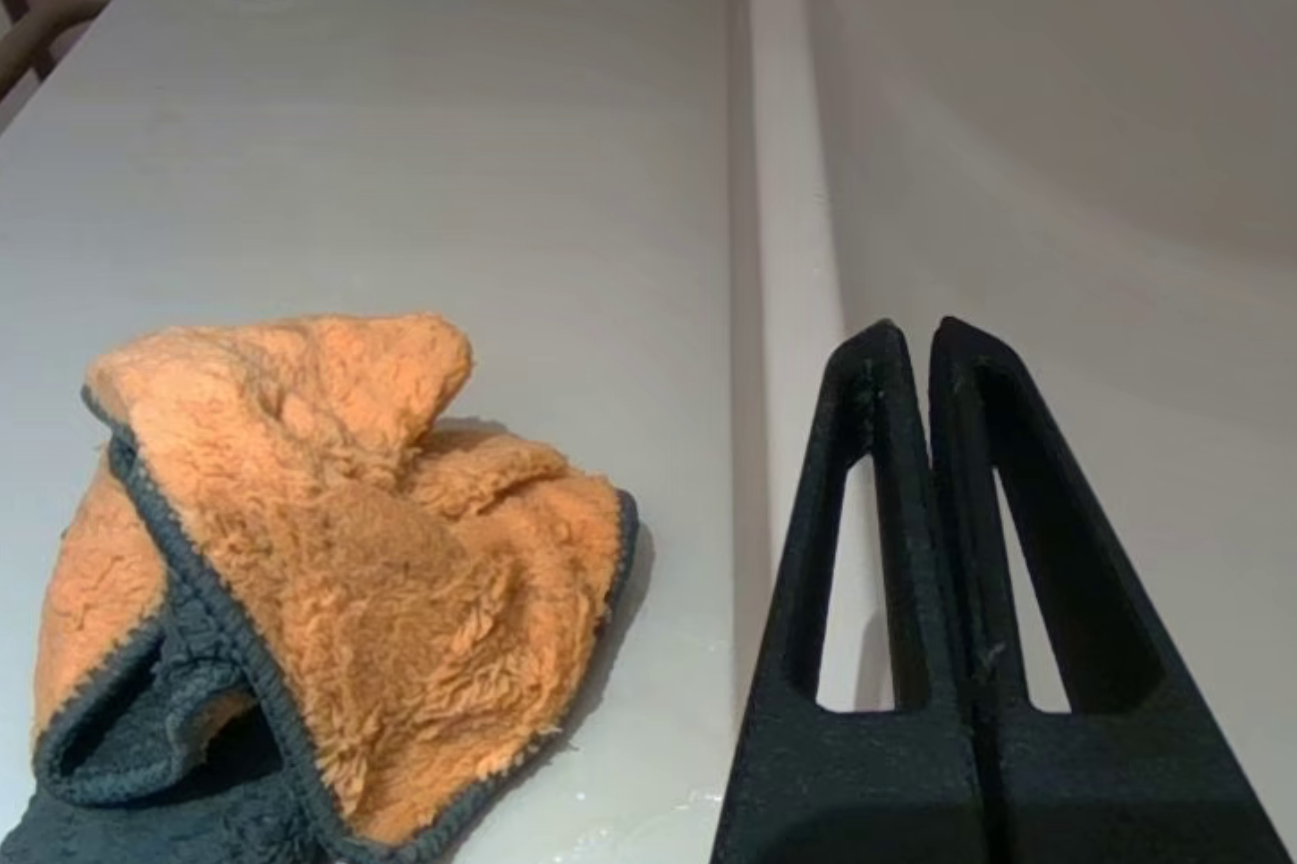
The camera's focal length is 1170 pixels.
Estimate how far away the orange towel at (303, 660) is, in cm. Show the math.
Real span ≈ 8.7 cm
Endpoints: (42, 609), (572, 714)
Apparent span = √((572 − 42)² + (714 − 609)²) = 540 px
Distance = focal length × real span / apparent span = 1170 × 8.7 / 540 = 18.9 cm
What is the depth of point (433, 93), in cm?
38.8
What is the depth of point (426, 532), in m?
0.190
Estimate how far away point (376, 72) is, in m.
0.396
